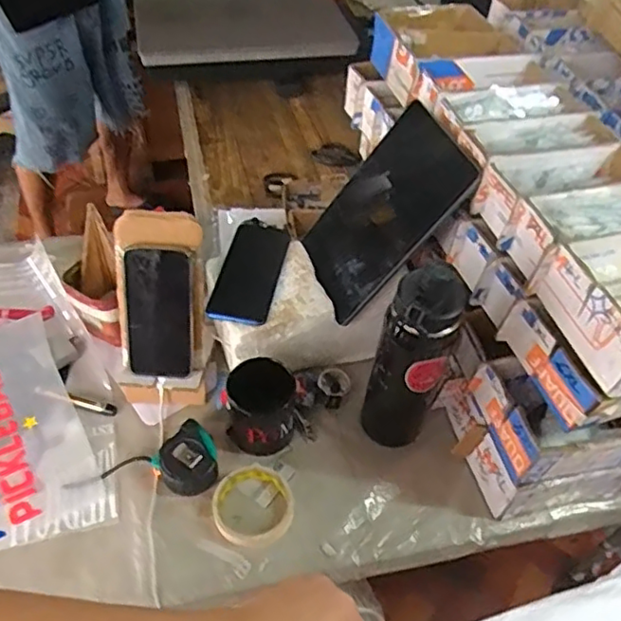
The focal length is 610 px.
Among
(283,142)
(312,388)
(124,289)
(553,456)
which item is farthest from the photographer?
(283,142)

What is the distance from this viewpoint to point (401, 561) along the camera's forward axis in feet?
2.326

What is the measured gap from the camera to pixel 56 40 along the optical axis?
5.100 ft

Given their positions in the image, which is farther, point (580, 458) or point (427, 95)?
point (427, 95)

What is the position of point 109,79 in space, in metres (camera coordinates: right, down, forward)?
(-0.610, -0.702, 1.840)

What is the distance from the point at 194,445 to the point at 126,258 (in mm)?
243

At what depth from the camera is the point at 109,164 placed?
91.41 inches

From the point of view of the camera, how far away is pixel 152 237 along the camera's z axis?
0.720 m

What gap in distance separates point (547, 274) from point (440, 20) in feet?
1.752

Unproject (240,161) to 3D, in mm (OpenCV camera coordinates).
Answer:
(-145, -308, 1258)

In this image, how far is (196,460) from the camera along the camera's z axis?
0.723 metres

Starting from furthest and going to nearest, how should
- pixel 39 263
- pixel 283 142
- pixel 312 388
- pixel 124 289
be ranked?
pixel 283 142 → pixel 39 263 → pixel 312 388 → pixel 124 289

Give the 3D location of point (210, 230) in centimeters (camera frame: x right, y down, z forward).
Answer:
(-17.4, -13.8, 105.3)

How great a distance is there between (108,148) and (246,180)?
48.49 inches

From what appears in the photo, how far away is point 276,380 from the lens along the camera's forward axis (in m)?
0.750

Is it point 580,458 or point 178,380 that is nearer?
point 580,458

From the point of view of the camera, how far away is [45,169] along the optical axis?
6.252 ft

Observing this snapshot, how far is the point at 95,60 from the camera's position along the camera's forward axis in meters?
1.714

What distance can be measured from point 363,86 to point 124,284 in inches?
18.44

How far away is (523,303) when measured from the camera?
2.114ft

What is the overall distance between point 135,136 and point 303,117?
39.78 inches

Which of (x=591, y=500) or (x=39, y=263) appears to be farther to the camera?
(x=39, y=263)

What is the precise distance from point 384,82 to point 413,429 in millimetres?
511
